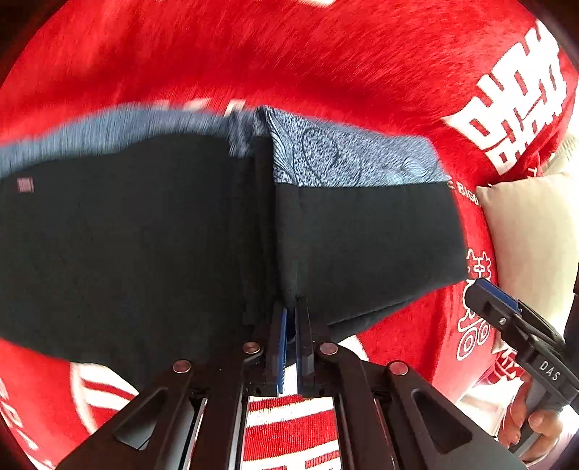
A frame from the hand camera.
Query: Give a pixel on the black pants, and its distance along the optical axis in cm. (Use "unknown" if it's out of view.)
Result: (152, 235), 12 cm
Query: Depth estimate for point (330, 149), please. Report lengths in cm. A rough figure will do. Leave out the unit.
Result: 15
Query: Checking: how far is point (197, 310) from my camera right now in cm? A rough figure will do. Leave out the unit.
Result: 12
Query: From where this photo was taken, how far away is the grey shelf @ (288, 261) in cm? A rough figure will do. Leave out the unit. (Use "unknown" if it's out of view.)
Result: unknown
Query: What distance separates the red blanket @ (326, 65) from the camera in cm? A rough figure will do. Leave out the unit. (Use "unknown" if it's out of view.)
Result: 16
